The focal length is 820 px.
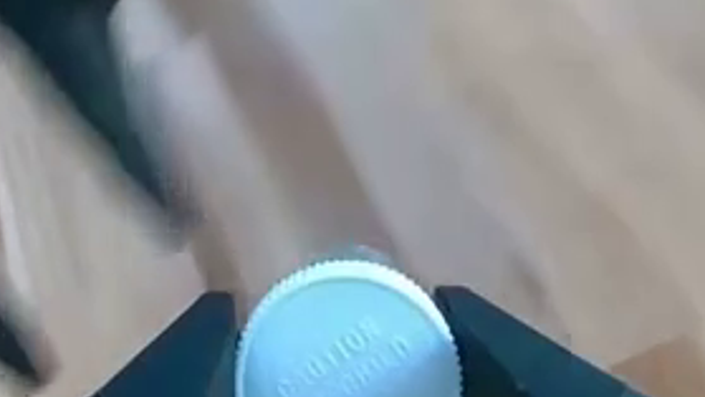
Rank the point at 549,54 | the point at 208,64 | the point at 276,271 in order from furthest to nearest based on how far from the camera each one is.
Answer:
the point at 208,64 → the point at 549,54 → the point at 276,271

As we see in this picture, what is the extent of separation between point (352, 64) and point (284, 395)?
335mm

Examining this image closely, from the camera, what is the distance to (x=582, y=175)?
36.7cm

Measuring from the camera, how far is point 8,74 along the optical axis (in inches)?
17.63

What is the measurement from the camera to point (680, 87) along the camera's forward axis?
1.250 feet

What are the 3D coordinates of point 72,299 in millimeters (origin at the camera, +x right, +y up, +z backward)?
(-132, -47, -373)

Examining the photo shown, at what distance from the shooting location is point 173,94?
42.3 centimetres

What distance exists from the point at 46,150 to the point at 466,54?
0.221m

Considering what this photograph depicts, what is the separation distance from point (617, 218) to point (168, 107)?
223 millimetres

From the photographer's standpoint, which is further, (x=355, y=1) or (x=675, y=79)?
(x=355, y=1)

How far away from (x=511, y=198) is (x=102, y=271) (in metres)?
0.190

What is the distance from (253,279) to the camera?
14.38 inches

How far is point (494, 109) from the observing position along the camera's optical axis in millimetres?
389

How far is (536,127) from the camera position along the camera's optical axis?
382 mm

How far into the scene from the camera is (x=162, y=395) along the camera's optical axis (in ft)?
0.240

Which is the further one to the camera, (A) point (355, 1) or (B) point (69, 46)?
(A) point (355, 1)

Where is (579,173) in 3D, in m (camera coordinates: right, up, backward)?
(0.097, 0.011, -0.368)

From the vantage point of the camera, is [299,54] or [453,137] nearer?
[453,137]

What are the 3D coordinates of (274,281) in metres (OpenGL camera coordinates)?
(-0.036, -0.037, -0.364)

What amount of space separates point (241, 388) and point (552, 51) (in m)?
0.339

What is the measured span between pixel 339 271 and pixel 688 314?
0.276 meters

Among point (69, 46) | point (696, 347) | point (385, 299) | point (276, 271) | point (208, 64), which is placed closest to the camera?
point (385, 299)

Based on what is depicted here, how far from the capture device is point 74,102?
0.185 m
